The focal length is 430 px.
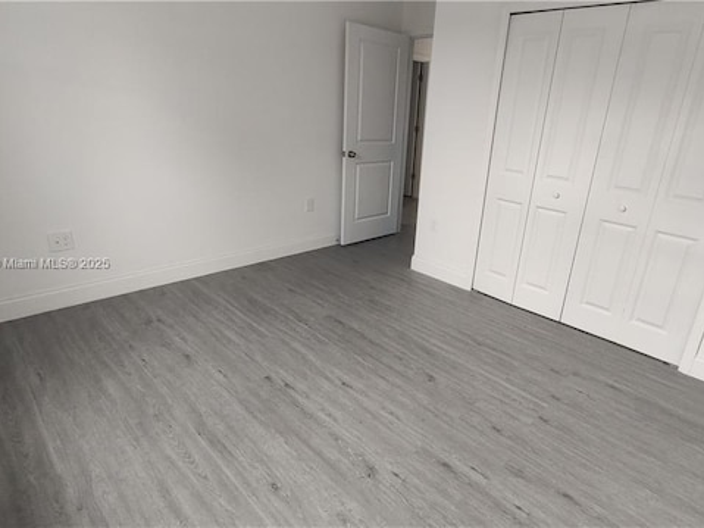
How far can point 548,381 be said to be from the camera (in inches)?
85.9

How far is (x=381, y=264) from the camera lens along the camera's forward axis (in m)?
3.83

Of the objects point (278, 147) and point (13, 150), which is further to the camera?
point (278, 147)

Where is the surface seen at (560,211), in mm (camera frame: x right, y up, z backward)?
(1364, 345, -2678)

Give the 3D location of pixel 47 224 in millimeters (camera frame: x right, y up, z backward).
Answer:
(-1784, 235, -2693)

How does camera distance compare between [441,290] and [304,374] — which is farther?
[441,290]

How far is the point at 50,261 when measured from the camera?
2.77 m

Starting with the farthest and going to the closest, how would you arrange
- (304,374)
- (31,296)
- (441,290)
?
(441,290), (31,296), (304,374)

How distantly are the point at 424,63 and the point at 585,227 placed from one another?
14.5 ft

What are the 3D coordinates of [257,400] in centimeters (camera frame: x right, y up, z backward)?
(-43, -63, -202)

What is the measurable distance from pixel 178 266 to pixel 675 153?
10.8ft

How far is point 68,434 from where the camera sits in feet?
5.93

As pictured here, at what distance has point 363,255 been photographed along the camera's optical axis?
13.3 feet

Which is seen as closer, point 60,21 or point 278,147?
point 60,21

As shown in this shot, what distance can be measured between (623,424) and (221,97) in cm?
320

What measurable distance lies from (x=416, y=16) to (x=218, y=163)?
231 centimetres

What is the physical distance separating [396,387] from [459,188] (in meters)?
1.75

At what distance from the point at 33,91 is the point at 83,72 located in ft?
0.90

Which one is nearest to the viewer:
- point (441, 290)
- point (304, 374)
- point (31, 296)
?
point (304, 374)

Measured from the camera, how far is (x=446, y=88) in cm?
315

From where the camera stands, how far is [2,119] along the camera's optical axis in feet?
7.92

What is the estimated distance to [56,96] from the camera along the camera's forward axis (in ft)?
8.34

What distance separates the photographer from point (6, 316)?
106 inches
